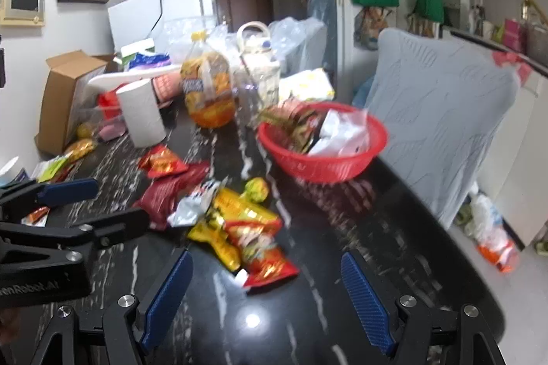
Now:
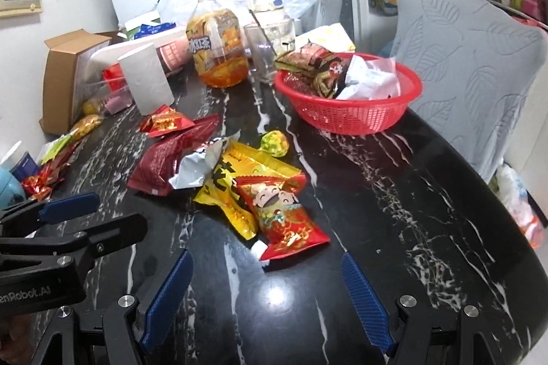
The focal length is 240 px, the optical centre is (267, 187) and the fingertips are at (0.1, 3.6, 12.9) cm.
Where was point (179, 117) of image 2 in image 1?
[174, 160]
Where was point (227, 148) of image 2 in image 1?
[217, 194]
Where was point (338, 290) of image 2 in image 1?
[304, 311]
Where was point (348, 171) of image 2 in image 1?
[317, 215]
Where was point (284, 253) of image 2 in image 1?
[262, 281]
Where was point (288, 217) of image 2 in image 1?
[265, 254]
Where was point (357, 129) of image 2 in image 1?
[327, 177]
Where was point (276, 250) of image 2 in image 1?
[256, 279]
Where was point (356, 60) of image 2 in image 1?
[331, 115]
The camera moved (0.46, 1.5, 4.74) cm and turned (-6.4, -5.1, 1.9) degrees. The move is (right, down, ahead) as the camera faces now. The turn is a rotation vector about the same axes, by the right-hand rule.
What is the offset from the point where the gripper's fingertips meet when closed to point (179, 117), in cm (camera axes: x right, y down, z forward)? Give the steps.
In image 1: (174, 160)
Lens distortion: too large to triangulate
Estimated depth ≈ 25.7 cm
Right of the camera ≈ -10.2 cm
Down from the camera ≈ -8.1 cm
Offset = (right, down, depth) - fingertips = (-10.2, -8.1, 25.7) - (0.1, 3.6, 12.9) = (-10.3, -11.7, 12.8) cm
Would closing now pinch that exact spot? no
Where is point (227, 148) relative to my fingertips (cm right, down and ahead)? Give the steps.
In image 1: (217, 194)
Lens distortion: small
Corrected for the turn = (217, 194) rotated by (6.4, 5.1, -1.9) degrees = (239, 169)
Shift in y = 169 - 148 = 21 px
Pixels from centre = 169 - 187 = -18 px
Depth = (focal length * move down - pixels from centre * move ahead) / shift = (240 * 1.5 - (-18) * 4.74) / 21 = (360 - (-85.32)) / 21 = 445.32 / 21 = 21.2 cm
Right of the camera = (x - centre x) * depth / focal length = (227 - 267) * 21.2 / 240 = -3.5 cm
Down from the camera = (y - centre y) * depth / focal length = (148 - 187) * 21.2 / 240 = -3.4 cm
Offset = (right, down, depth) - fingertips = (-3.5, -3.4, 21.2) - (0.1, 3.6, 12.9) = (-3.6, -7.0, 8.3) cm
Would closing now pinch that exact spot? no
